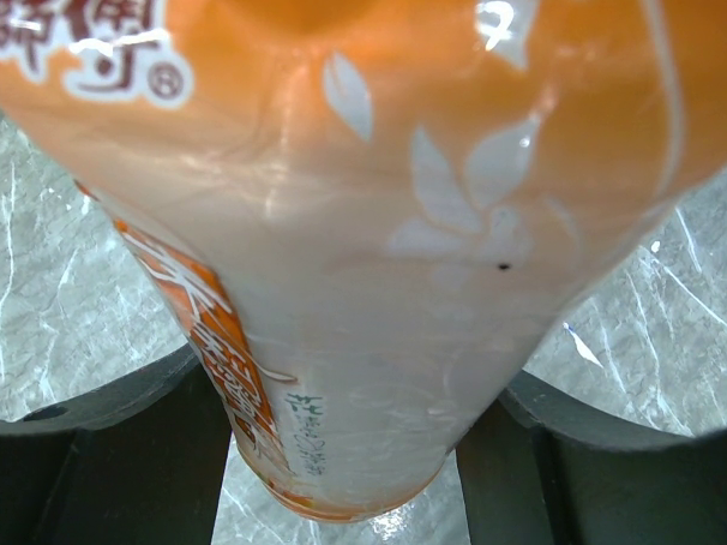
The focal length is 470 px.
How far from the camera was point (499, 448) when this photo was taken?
0.088 metres

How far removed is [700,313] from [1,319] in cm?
42.1

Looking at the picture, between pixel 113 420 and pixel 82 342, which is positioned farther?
pixel 82 342

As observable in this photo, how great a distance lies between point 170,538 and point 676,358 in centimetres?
30.3

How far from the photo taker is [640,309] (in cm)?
29.3

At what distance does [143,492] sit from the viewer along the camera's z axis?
80 millimetres

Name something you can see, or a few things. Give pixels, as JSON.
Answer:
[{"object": "bottle", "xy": [367, 250]}]

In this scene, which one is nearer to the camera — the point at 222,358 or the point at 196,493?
the point at 222,358

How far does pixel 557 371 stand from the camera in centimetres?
28.0

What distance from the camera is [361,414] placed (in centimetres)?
8.8

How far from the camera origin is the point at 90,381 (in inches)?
10.24

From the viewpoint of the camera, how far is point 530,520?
0.072 meters

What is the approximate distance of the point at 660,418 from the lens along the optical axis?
0.277 metres

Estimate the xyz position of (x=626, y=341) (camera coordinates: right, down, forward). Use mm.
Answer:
(163, 43, 287)

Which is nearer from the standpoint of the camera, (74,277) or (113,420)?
(113,420)

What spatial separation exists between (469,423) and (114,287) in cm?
24.2

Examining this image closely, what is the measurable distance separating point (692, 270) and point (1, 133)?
449mm

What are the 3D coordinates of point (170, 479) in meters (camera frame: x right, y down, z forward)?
(-0.038, 0.041, 0.092)
